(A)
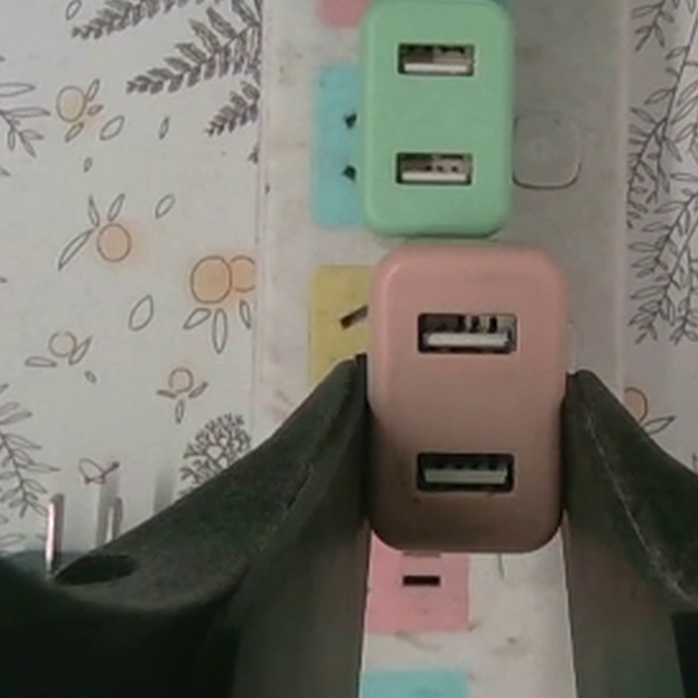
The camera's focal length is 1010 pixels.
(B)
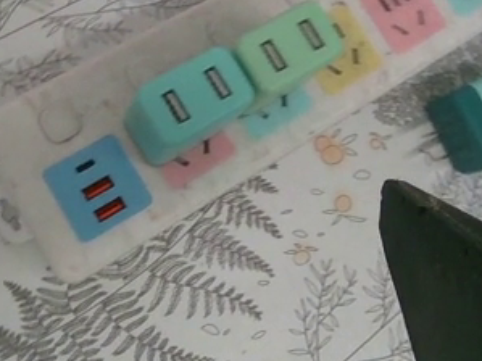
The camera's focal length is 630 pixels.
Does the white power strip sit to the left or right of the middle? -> left
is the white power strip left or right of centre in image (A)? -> right
